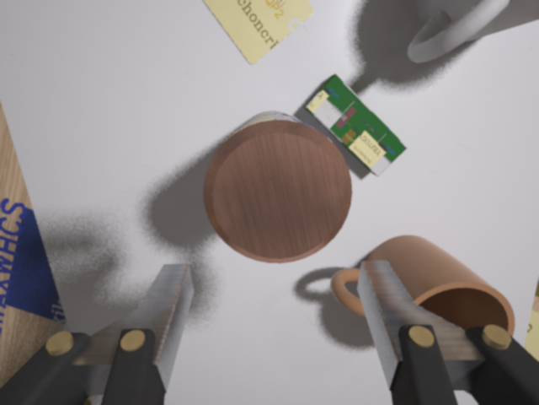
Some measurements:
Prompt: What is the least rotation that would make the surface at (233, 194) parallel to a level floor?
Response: 0°

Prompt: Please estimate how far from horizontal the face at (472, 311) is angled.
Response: 88°

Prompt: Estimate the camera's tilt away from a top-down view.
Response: 17°

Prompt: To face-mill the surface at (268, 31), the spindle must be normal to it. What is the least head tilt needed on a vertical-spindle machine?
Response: 0°

